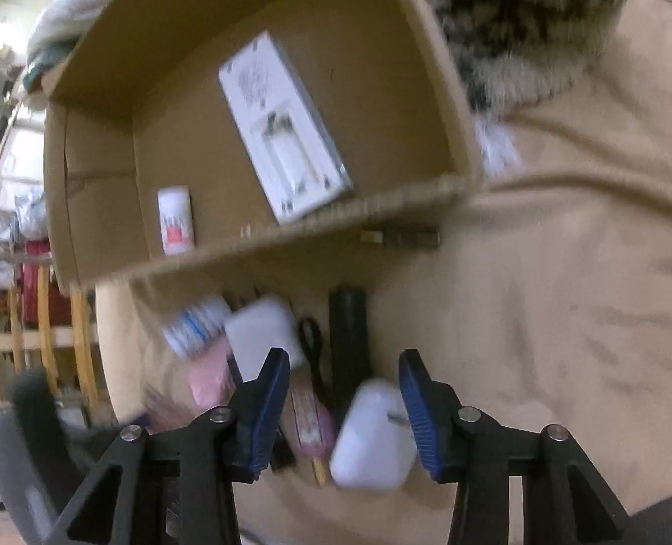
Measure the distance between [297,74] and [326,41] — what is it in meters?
0.030

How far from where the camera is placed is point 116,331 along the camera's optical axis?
0.282 metres

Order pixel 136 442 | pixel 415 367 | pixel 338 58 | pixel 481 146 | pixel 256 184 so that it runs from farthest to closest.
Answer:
pixel 256 184, pixel 338 58, pixel 481 146, pixel 415 367, pixel 136 442

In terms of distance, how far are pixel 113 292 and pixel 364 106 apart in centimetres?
32.8

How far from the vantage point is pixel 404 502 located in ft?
0.460

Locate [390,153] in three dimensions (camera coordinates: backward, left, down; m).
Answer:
(-0.154, -0.029, -0.064)

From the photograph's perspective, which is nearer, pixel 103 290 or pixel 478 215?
pixel 478 215

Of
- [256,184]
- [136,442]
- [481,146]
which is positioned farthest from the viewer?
[256,184]

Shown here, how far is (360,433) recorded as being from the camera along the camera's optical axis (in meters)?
0.116

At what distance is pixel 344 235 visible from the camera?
0.167 meters

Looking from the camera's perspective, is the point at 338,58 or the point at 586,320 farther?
the point at 338,58

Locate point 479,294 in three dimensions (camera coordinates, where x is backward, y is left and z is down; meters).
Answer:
(-0.135, -0.069, 0.010)

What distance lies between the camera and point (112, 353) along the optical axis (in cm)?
28.8

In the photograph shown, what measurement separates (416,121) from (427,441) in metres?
0.147

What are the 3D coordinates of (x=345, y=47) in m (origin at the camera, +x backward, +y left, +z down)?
(-0.150, -0.005, -0.137)

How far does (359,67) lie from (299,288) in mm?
137

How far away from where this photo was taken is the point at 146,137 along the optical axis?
0.234 meters

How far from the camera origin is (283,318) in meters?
0.169

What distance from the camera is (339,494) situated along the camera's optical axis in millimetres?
158

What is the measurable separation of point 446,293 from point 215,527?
13.4 cm

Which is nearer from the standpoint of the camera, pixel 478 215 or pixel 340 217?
pixel 340 217

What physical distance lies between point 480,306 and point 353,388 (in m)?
0.076

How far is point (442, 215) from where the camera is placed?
14.4cm
